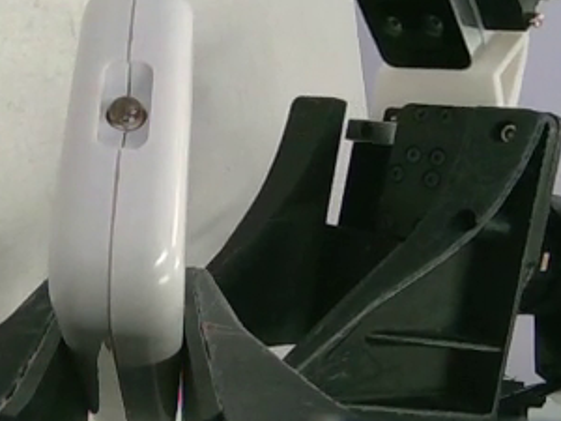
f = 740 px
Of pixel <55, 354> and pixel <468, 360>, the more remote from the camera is pixel <468, 360>.
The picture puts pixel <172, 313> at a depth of 0.091 m.
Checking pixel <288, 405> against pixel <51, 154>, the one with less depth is pixel <288, 405>.
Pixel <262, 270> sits 0.276 m from the camera.
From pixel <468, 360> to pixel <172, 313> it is 0.174 m.
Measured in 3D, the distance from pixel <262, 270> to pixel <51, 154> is 0.095 m.
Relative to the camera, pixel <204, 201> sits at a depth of 0.413 m.
